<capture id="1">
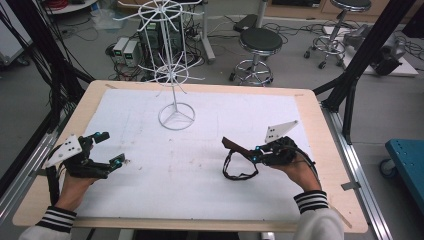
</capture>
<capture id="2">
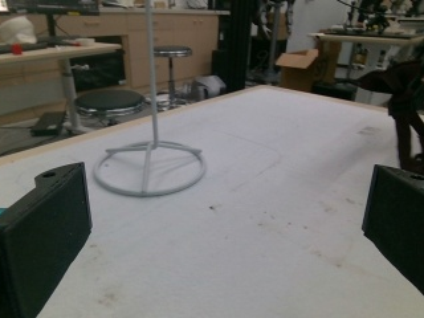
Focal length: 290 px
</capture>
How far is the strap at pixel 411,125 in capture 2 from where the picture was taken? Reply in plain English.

The image puts the strap at pixel 411,125 in capture 2 at a depth of 0.36 meters.

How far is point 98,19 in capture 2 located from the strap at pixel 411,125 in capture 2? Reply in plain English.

The distance separating point 98,19 in capture 2 and the strap at pixel 411,125 in capture 2 is roughly 2.67 meters.

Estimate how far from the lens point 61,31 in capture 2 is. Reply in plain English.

The camera's distance to point 61,31 in capture 2 comes out to 2.21 meters.

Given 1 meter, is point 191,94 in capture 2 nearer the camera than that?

No.

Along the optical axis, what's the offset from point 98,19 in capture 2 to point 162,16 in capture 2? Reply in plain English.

Point 162,16 in capture 2 is farther from the camera than point 98,19 in capture 2 by 0.44 meters.

